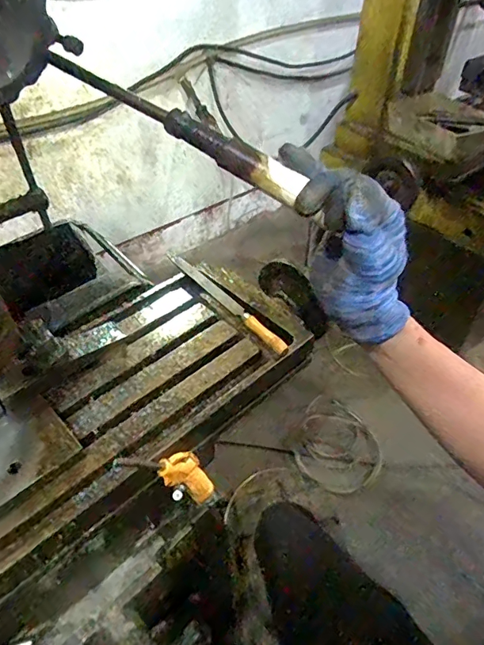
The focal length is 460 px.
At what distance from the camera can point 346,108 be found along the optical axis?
1.571 metres

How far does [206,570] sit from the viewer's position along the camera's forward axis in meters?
0.631

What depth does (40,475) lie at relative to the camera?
1.586 feet

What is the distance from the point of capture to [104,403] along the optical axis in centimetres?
56.2

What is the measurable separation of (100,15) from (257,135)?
3.220 feet

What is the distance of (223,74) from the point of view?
73.62 inches

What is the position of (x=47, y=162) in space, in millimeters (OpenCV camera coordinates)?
(-680, -557, 1566)

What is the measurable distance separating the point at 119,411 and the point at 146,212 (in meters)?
1.531

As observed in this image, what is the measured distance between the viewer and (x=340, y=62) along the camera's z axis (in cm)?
206.1

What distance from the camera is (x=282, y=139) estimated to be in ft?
7.955

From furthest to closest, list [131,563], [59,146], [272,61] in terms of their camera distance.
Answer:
[272,61]
[59,146]
[131,563]

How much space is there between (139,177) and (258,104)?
2.354 feet

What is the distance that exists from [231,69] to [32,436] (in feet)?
5.994

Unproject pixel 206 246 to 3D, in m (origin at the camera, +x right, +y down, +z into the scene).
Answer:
(-0.175, -0.374, 2.230)

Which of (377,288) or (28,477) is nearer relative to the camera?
(377,288)

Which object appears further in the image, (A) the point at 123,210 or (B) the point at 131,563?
(A) the point at 123,210

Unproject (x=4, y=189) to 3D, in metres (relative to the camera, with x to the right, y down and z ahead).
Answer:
(-0.790, -0.441, 1.490)

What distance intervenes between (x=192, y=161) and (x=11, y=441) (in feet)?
5.325

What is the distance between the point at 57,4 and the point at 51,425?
5.006 ft

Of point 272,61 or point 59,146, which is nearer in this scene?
point 59,146

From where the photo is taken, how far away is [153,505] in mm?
615

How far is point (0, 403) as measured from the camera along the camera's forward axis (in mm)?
520

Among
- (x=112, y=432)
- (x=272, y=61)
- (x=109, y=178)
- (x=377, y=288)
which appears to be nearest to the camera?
(x=377, y=288)
